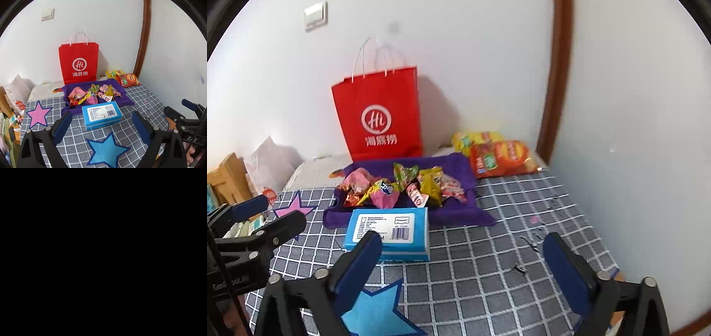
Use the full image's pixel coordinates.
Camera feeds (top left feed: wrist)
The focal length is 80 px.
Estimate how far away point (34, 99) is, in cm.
37.2
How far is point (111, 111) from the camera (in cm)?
32.1
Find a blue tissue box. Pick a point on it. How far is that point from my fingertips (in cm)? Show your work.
Where the fingertips would meet: pixel (102, 110), depth ~ 13.1 cm
Blue tissue box: pixel (102, 115), depth ~ 30.4 cm
Ahead = object depth - fingertip depth = 30.4 - 13.1 = 17.3 cm
Right of the fingertips ~ 0.1 cm
Down from the fingertips ~ 6.6 cm
Distance = sqrt(ahead**2 + right**2 + down**2) = sqrt(17.3**2 + 0.1**2 + 6.6**2) = 18.5 cm
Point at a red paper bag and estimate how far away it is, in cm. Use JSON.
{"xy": [78, 64], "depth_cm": 43.6}
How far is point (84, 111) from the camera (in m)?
0.309
